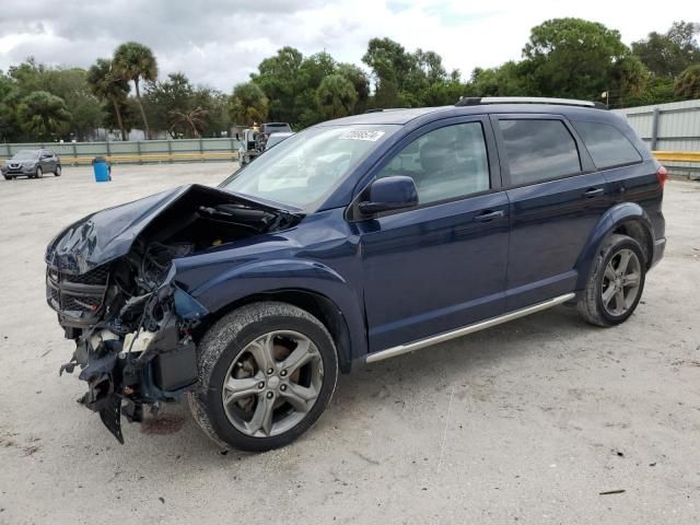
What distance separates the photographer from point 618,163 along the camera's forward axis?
4.71m

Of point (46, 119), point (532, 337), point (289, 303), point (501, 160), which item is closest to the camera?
point (289, 303)

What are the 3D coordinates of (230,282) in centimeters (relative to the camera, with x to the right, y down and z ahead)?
(-59, 10, 287)

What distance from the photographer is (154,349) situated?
267 cm

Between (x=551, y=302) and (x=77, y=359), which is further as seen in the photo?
(x=551, y=302)

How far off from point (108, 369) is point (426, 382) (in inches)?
81.9

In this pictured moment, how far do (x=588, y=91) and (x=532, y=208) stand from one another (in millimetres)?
70884

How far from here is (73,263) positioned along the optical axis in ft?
10.0

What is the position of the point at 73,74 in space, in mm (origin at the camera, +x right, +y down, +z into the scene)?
(-33541, -22781, 70812)

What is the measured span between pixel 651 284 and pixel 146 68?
50.2 meters

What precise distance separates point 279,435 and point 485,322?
5.26ft

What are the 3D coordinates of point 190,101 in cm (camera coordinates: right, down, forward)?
(-1853, -1878, 6788)

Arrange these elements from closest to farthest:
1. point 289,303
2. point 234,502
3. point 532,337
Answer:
point 234,502
point 289,303
point 532,337

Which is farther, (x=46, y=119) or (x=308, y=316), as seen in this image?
(x=46, y=119)

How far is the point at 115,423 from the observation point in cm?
279

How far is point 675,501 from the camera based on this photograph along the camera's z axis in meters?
2.62

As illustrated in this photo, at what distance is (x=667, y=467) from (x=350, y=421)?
1670 millimetres

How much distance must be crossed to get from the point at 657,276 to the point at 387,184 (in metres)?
4.58

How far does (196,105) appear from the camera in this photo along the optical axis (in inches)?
2675

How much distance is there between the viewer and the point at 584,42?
66000mm

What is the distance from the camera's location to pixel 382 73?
76000mm

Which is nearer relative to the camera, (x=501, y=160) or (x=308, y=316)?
(x=308, y=316)

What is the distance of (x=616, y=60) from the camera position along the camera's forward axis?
6794cm
